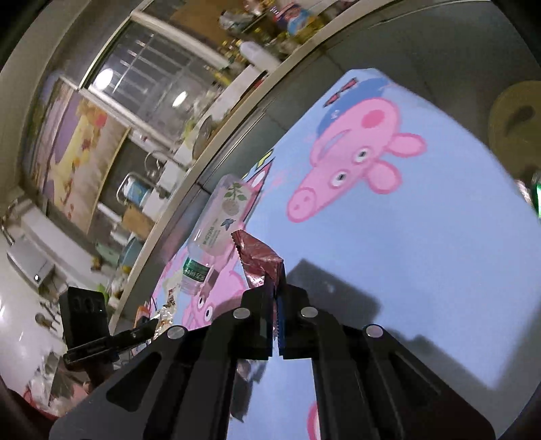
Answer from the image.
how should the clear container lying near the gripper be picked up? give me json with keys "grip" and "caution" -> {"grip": "close gently around its sides", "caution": "don't squeeze hard, it could crack or roll away"}
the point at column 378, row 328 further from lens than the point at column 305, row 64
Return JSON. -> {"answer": false}
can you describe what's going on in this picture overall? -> a dark gripper reaches in over a table with a light blue cartoon-print cover, with a small dark reddish-brown item at its tips and a clear container nearby. the view is tilted, and there's a cluttered counter or shelf with bottles and other household stuff in the background.
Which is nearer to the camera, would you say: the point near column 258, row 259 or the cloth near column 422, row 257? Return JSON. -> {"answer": "cloth"}
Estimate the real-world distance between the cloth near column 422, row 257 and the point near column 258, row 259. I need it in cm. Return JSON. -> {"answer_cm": 10.1}
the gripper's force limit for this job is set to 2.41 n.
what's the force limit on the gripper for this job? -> 2.41 n
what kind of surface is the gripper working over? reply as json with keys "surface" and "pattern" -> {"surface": "cloth-covered table", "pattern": "cartoon animals"}
